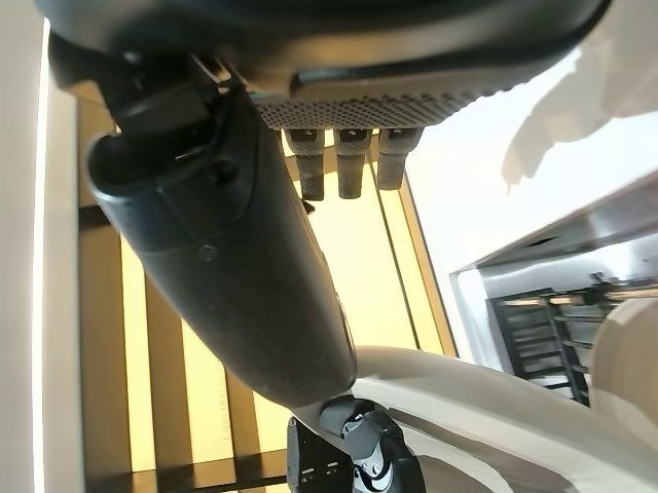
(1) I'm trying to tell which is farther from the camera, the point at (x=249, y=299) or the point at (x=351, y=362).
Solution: the point at (x=351, y=362)
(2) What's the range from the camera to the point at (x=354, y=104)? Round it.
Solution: 6 cm
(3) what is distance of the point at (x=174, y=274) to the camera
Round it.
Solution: 6 cm
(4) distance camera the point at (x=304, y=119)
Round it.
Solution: 7 cm
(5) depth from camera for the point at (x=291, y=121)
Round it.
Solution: 8 cm
